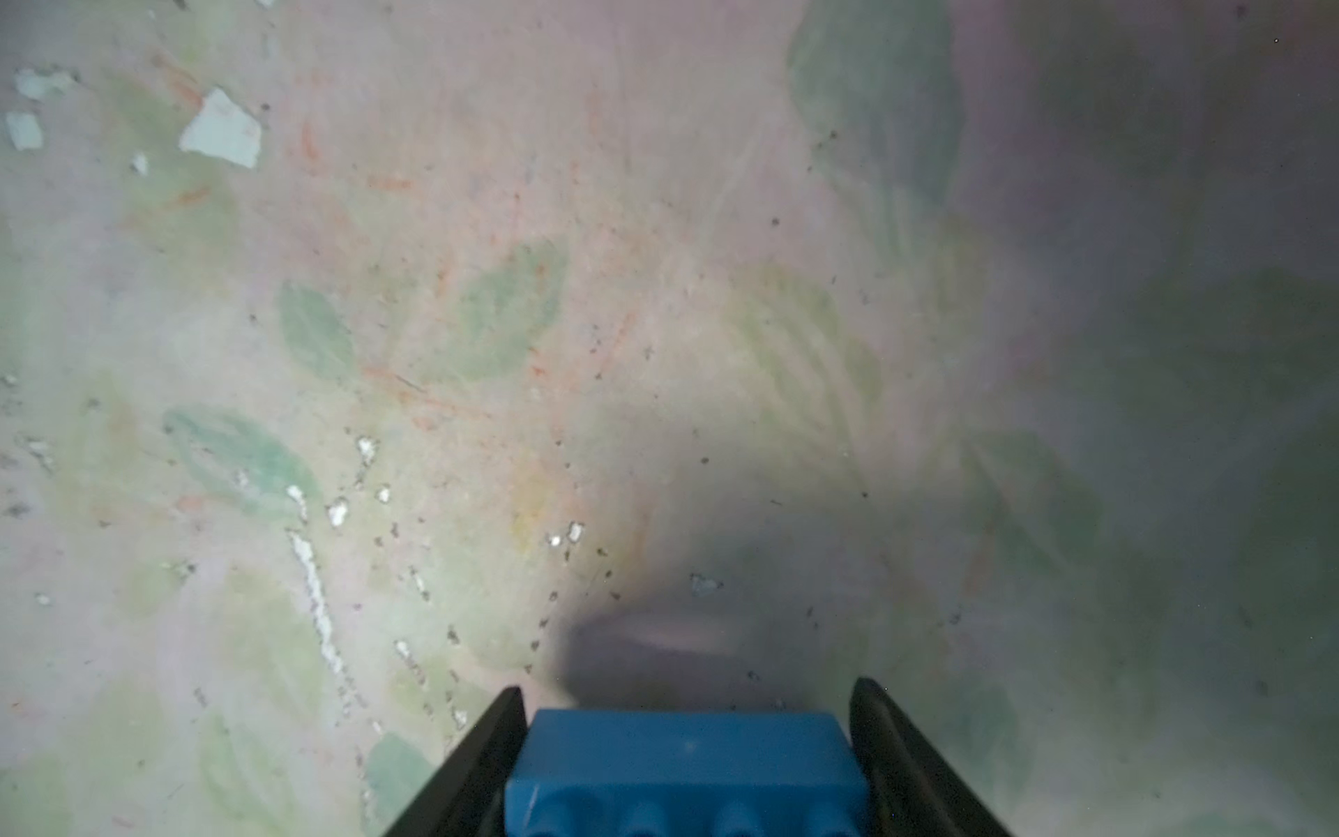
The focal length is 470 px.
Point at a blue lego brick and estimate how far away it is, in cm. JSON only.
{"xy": [611, 774], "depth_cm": 7.8}
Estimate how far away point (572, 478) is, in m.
0.099
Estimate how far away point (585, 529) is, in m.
0.101
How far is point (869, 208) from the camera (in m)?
0.089
